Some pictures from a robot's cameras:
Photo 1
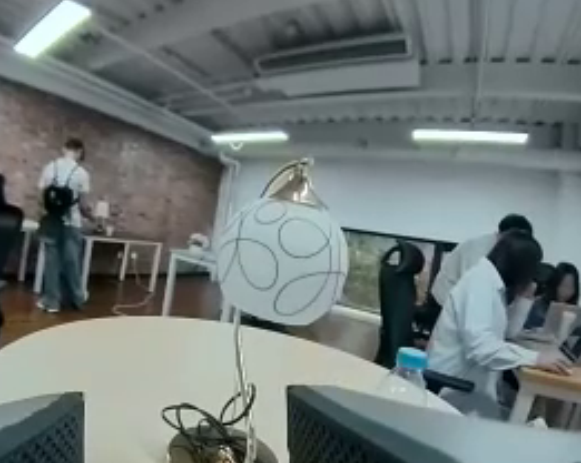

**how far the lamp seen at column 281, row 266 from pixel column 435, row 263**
572 cm

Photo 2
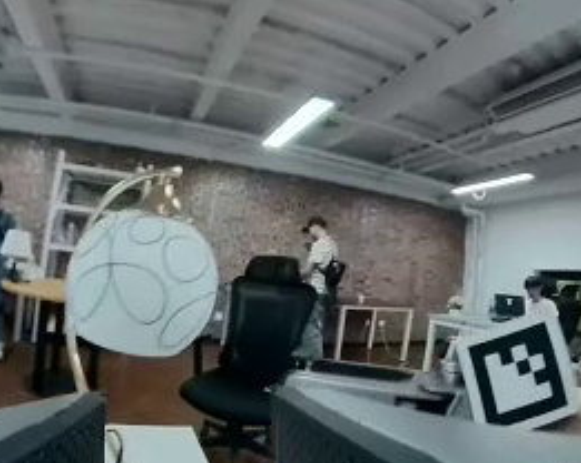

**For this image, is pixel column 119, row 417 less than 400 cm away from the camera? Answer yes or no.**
Yes

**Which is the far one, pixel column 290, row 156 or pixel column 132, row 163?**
Pixel column 290, row 156

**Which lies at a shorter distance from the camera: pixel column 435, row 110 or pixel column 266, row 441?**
Pixel column 266, row 441

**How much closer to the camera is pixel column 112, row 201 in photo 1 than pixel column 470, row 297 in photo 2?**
166 cm

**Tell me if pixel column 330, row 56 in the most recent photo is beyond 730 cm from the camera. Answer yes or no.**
No

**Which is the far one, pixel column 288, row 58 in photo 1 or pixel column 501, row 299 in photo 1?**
Pixel column 288, row 58 in photo 1

